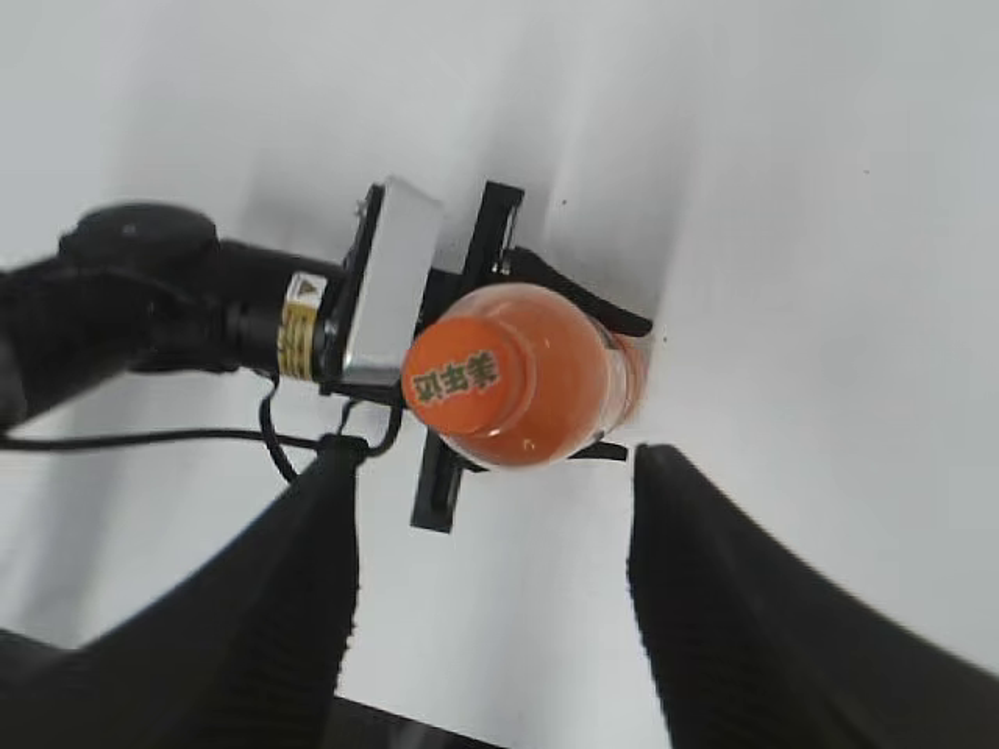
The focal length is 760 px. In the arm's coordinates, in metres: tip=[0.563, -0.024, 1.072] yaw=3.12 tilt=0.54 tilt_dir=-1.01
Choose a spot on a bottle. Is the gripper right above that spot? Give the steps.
Bottle: pixel (586, 383)
Where the gripper would land: (662, 405)
Gap right in the image ≈ -0.005 m
Gap up in the image ≈ 0.017 m
Image right, in the arm's axes = (cos(yaw), sin(yaw)) = (cos(3.12), sin(3.12)) = (-1.000, 0.022)
Image up, in the arm's axes = (-sin(yaw), cos(yaw)) = (-0.022, -1.000)
Move = gap right × image right + gap up × image up = -0.005 × (-1.000, 0.022) + 0.017 × (-0.022, -1.000) = (0.005, -0.017) m
Target = tip + move = (0.563, -0.024) + (0.005, -0.017) = (0.568, -0.041) m
Length of the move = √(0.005² + (-0.017)²) = 0.018 m
Lined up (within 0.02 m)? 0.018 < 0.02, so yes
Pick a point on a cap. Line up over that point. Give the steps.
Cap: pixel (462, 379)
Where the gripper would land: (662, 405)
Gap right in the image ≈ -0.027 m
Gap up in the image ≈ 0.019 m
Image right, in the arm's axes = (cos(yaw), sin(yaw)) = (cos(3.12), sin(3.12)) = (-1.000, 0.022)
Image up, in the arm's axes = (-sin(yaw), cos(yaw)) = (-0.022, -1.000)
Move = gap right × image right + gap up × image up = -0.027 × (-1.000, 0.022) + 0.019 × (-0.022, -1.000) = (0.027, -0.020) m
Target = tip + move = (0.563, -0.024) + (0.027, -0.020) = (0.590, -0.044) m
Length of the move = √(0.027² + (-0.020)²) = 0.034 m
Lined up before moving (within 0.02 m)? 0.034 ≥ 0.02, so no
